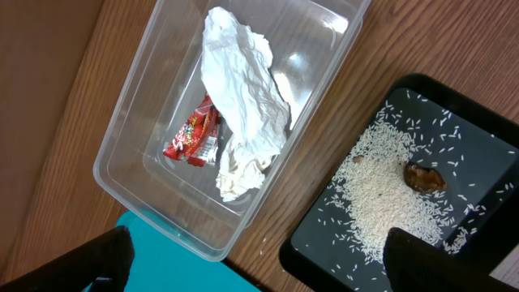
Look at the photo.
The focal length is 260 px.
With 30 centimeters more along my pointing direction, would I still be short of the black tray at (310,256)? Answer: No
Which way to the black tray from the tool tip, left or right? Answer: Right
